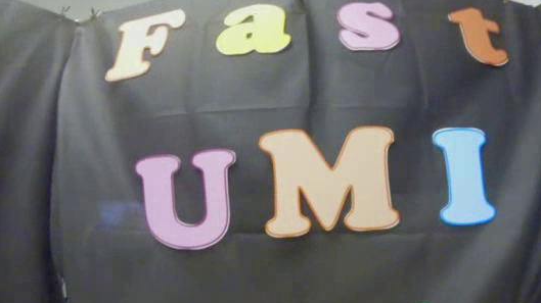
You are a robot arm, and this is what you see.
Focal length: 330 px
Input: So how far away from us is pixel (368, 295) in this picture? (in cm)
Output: 74.7 cm
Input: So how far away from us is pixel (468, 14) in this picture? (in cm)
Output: 87.2 cm
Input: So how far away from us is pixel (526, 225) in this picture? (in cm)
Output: 68.1 cm
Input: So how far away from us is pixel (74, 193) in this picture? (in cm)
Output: 92.7 cm
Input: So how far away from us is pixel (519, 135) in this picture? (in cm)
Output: 76.0 cm
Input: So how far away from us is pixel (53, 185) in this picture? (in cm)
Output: 94.9 cm
